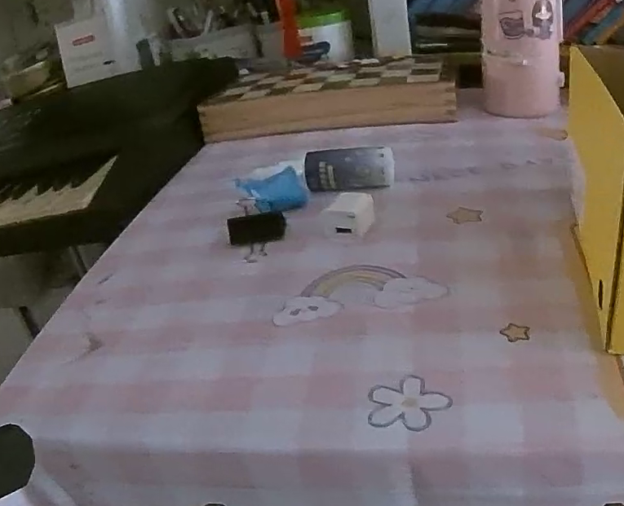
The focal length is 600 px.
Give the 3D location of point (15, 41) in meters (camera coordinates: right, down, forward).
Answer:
(-0.630, -0.466, 1.128)

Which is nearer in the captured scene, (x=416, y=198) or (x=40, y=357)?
(x=40, y=357)

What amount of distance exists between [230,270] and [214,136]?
1.003 ft

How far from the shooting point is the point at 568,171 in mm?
481

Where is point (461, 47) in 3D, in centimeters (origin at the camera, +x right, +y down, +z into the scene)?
(18.2, -27.2, 74.5)

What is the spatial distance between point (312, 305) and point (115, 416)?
0.133 metres

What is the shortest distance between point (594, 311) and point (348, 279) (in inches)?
5.97

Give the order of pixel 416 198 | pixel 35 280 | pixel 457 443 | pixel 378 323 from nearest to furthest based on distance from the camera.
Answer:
pixel 457 443 → pixel 378 323 → pixel 416 198 → pixel 35 280

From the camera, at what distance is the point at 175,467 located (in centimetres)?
29.0

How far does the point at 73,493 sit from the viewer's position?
32.9cm

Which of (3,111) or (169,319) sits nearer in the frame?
(169,319)

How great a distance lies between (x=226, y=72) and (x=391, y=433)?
638 mm

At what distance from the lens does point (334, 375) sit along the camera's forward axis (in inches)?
12.14

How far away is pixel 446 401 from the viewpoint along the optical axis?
277mm

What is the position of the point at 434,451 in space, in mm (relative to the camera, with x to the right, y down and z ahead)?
(53, 86, 252)

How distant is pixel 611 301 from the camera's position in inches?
10.48

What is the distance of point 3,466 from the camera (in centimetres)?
14.6

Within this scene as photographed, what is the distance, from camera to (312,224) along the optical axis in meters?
0.459

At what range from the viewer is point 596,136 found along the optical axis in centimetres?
30.9

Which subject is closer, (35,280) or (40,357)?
(40,357)

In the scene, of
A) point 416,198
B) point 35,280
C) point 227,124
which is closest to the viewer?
point 416,198

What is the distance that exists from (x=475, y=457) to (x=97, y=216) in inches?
17.68

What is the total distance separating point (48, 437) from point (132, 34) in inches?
29.87
